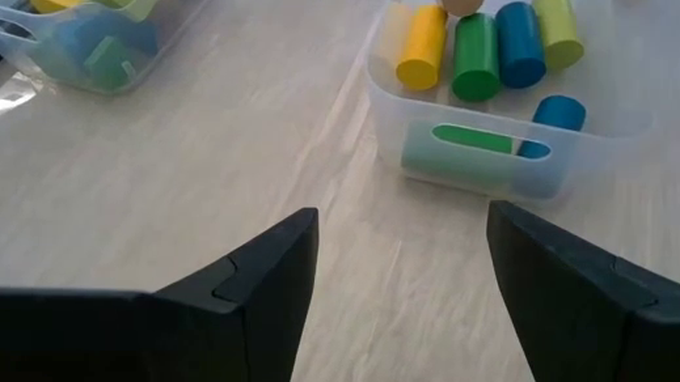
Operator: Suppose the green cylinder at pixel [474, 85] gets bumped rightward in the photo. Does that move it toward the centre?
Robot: no
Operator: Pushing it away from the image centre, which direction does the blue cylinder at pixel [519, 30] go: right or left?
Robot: right
